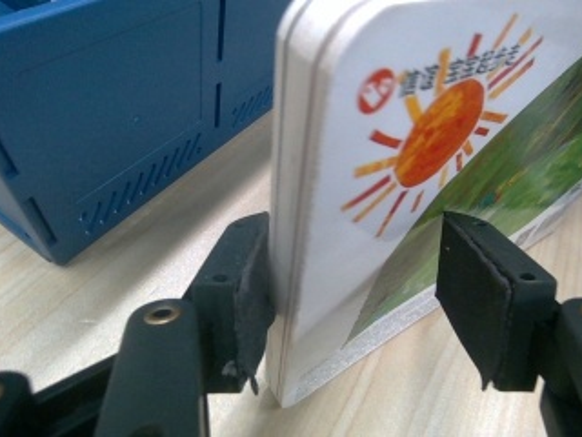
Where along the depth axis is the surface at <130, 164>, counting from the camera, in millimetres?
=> 150 mm or so.
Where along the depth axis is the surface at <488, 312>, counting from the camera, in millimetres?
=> 72 mm or so.
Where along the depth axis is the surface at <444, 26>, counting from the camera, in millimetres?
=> 55 mm or so.
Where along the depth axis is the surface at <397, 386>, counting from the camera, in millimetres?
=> 148 mm or so.
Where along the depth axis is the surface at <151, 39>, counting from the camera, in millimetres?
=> 123 mm or so.
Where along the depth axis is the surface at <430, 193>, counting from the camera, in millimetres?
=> 83 mm or so.
